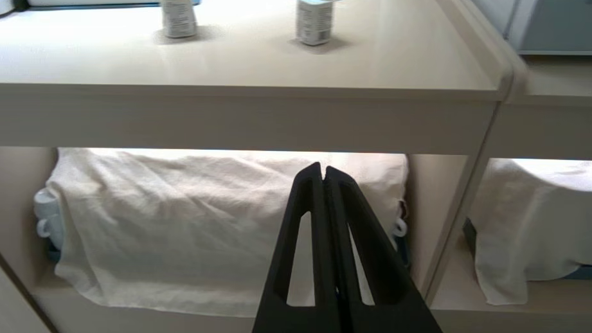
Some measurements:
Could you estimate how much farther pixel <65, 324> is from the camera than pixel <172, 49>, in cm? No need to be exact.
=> 32 centimetres
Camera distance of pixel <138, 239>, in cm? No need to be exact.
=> 86 centimetres
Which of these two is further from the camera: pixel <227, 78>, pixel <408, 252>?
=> pixel <408, 252>
